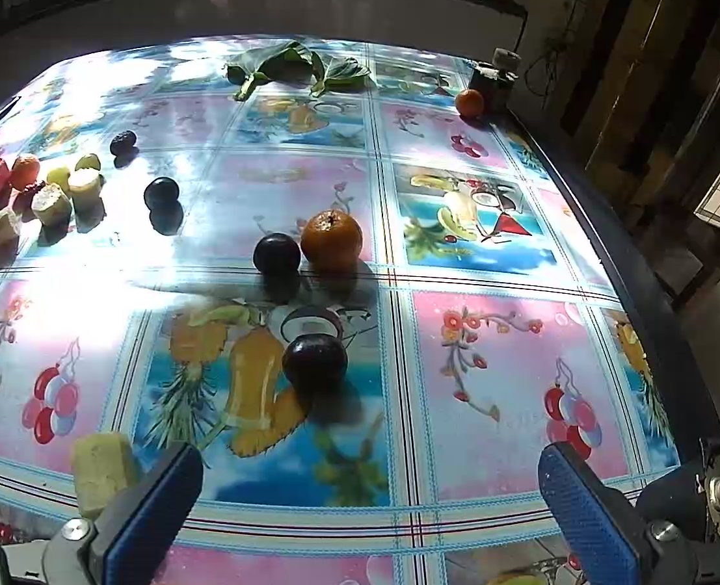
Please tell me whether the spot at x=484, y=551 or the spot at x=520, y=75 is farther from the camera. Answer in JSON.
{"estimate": "spot at x=520, y=75"}
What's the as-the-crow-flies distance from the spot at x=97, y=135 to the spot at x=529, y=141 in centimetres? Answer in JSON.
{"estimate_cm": 49.6}
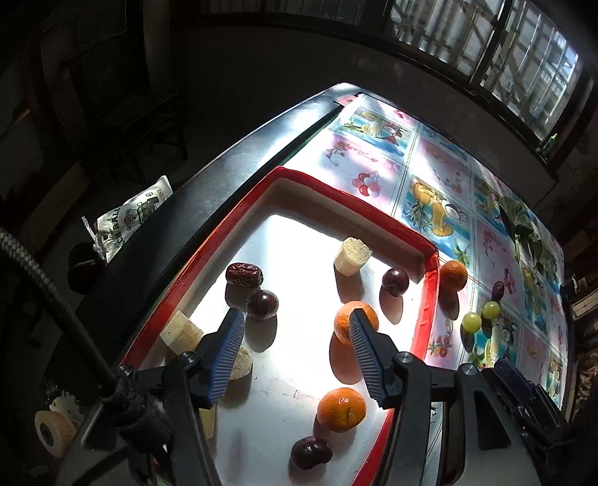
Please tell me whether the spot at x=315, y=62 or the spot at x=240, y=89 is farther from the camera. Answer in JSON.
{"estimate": "spot at x=240, y=89"}
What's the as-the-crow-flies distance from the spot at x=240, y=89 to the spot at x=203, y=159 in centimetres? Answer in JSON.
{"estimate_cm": 54.3}
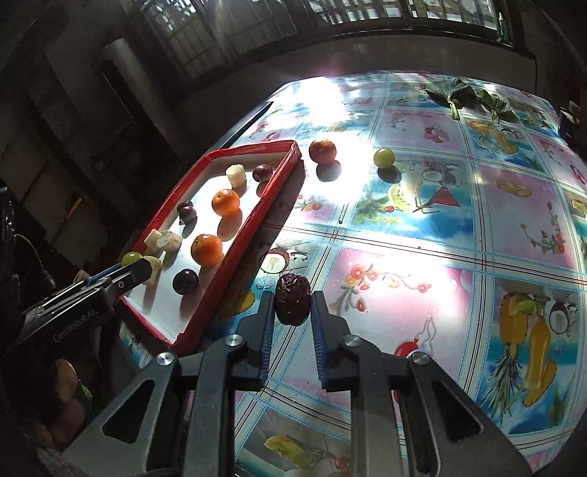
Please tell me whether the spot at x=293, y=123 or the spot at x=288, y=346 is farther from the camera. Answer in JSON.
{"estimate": "spot at x=293, y=123"}
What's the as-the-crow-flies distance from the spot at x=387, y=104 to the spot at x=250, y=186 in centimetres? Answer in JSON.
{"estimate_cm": 30.8}
